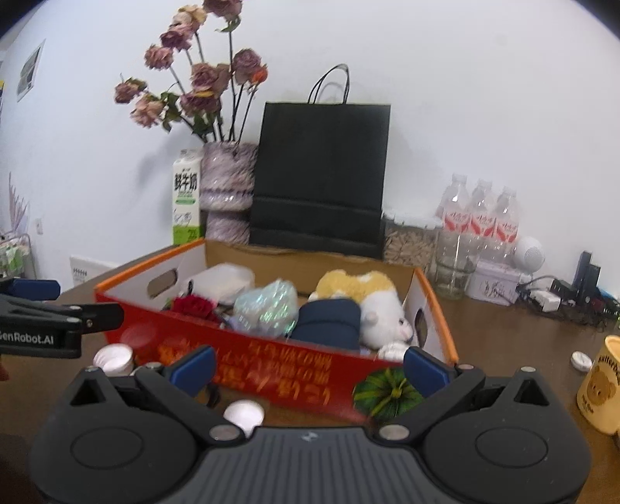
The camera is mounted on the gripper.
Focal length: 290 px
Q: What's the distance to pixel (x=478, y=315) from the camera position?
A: Around 0.422 meters.
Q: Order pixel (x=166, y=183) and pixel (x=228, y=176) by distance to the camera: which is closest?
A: It's pixel (x=228, y=176).
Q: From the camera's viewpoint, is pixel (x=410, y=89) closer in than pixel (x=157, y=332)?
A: no
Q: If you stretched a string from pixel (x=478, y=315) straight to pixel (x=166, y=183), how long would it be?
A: 0.839 meters
